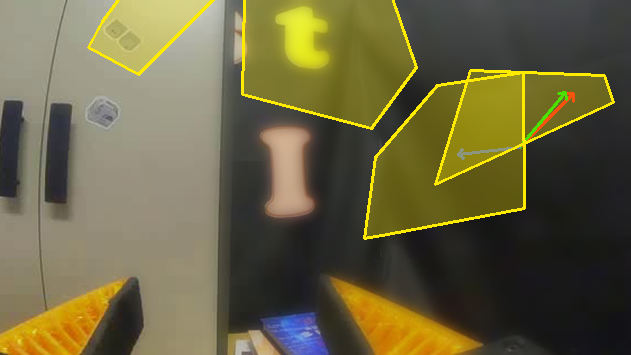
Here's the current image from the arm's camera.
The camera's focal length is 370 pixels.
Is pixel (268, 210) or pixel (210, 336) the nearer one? Pixel (210, 336).
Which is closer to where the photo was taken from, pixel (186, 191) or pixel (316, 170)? Pixel (186, 191).
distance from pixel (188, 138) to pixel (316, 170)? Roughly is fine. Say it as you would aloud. Eighty-one centimetres.
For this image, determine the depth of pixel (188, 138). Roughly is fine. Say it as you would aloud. Forty-five centimetres.
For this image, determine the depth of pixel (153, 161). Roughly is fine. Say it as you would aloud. Forty-three centimetres.
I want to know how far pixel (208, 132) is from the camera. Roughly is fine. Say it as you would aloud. Forty-six centimetres.
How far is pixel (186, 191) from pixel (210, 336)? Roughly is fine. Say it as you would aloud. Twenty-five centimetres.
